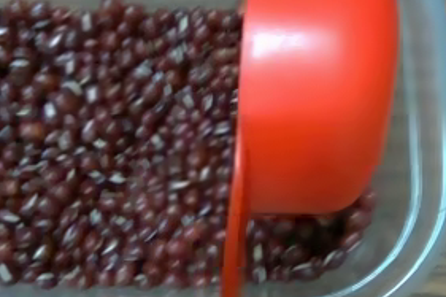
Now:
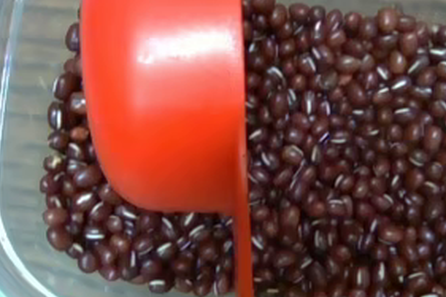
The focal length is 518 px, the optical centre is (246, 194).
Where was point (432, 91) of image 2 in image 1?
hidden
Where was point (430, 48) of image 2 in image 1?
hidden
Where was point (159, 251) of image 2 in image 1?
[41, 249]
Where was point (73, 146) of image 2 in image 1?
out of view
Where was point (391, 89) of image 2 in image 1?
hidden
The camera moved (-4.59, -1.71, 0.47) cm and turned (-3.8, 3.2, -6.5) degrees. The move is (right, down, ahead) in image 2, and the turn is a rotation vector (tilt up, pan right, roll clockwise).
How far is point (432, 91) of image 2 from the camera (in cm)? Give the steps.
Match in image 1: hidden, so can't triangulate
Depth: about 16.1 cm
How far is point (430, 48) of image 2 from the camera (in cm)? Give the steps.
Match in image 1: hidden, so can't triangulate
Depth: about 15.8 cm
